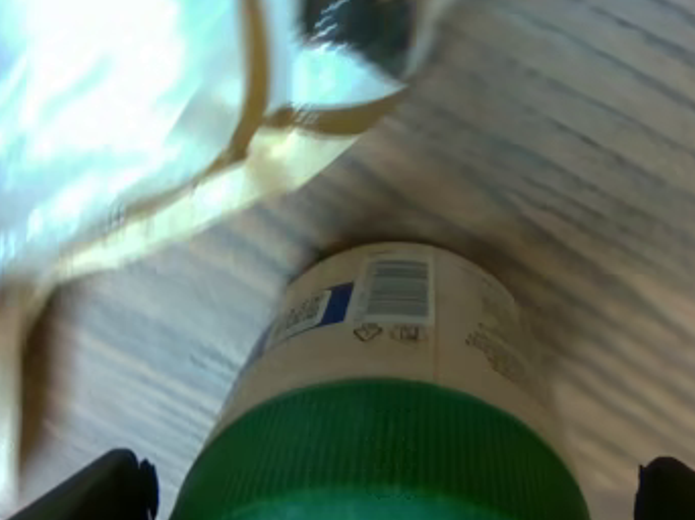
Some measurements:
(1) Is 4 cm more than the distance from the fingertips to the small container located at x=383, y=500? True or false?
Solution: true
